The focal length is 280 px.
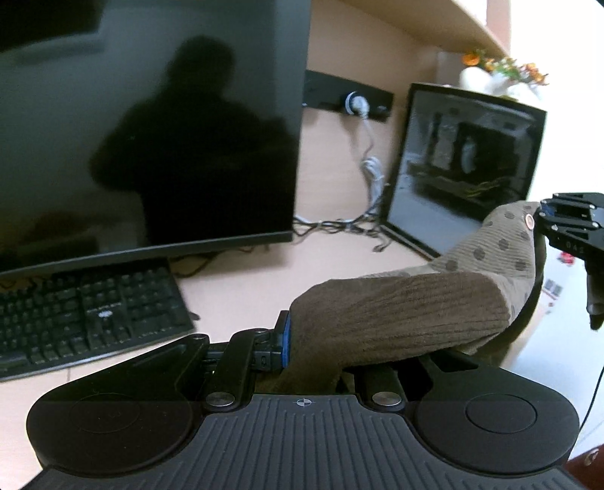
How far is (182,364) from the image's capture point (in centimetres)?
7.4

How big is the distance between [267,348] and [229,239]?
33.1 cm

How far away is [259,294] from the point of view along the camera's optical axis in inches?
18.48

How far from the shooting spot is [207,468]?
3.8cm

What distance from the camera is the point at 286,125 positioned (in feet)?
1.225

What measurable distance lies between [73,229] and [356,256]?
55.2cm

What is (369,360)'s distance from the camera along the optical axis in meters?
0.076

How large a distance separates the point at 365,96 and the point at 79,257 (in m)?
0.673

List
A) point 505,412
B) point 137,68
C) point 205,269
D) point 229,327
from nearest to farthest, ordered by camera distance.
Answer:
point 505,412 → point 137,68 → point 229,327 → point 205,269

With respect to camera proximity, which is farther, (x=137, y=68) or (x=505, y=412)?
(x=137, y=68)

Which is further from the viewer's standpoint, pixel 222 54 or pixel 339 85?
pixel 339 85

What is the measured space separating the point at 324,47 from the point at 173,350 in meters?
0.646

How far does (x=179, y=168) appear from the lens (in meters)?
0.332

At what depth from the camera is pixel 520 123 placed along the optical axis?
0.370m

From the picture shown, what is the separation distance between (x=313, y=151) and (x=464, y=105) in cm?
36.5

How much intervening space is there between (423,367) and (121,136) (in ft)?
1.244

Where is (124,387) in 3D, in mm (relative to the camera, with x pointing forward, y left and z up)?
(56, 47, -36)

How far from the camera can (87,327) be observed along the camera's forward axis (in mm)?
289

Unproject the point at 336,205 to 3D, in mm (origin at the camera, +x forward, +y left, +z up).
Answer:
(738, -86, 121)

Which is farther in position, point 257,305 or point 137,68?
point 257,305

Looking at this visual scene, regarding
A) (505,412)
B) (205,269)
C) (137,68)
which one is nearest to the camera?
(505,412)

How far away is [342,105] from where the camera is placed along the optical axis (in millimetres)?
590

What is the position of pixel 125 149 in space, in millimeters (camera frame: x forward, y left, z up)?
(289, 225, 128)
